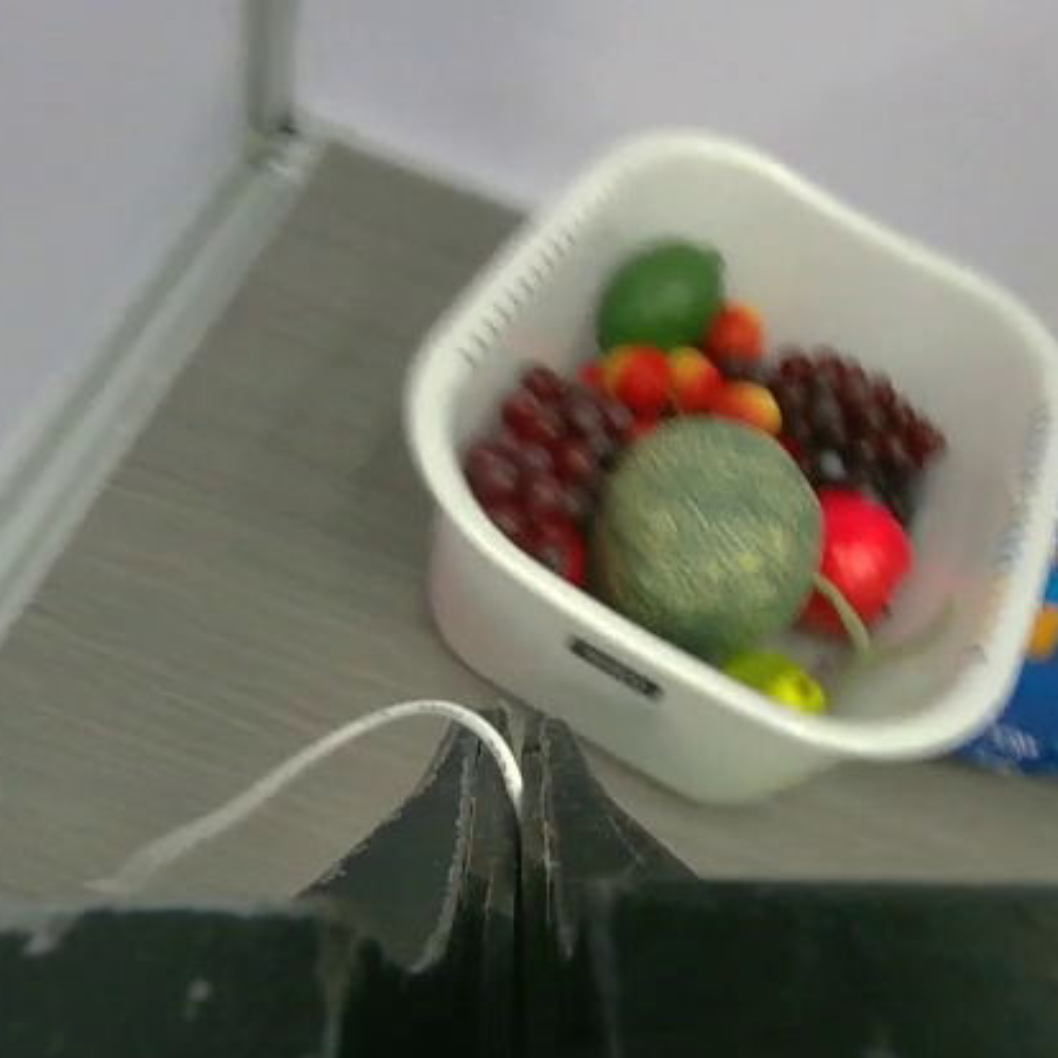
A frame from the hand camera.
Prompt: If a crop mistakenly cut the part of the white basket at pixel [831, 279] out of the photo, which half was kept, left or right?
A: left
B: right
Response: A

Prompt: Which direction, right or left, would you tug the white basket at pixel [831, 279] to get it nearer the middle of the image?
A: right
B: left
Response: B

